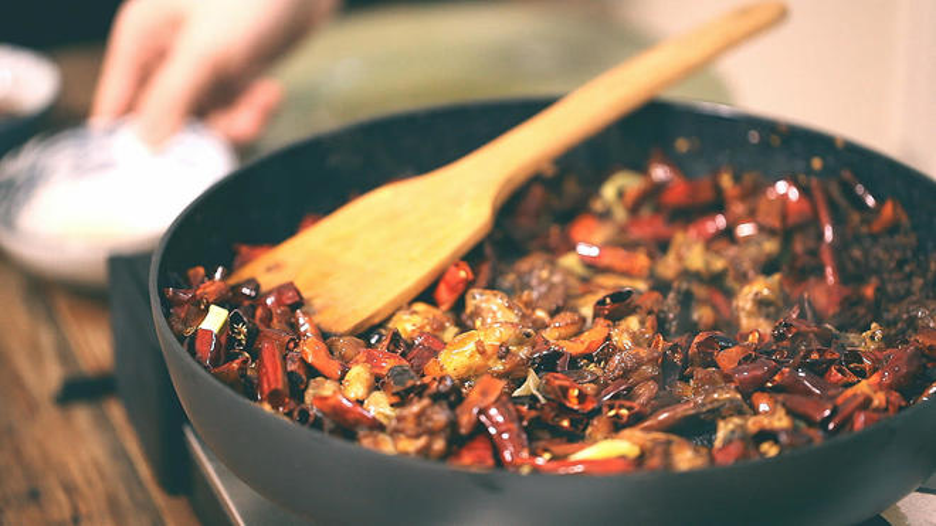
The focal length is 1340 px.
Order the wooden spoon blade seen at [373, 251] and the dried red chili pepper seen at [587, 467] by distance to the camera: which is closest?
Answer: The dried red chili pepper.
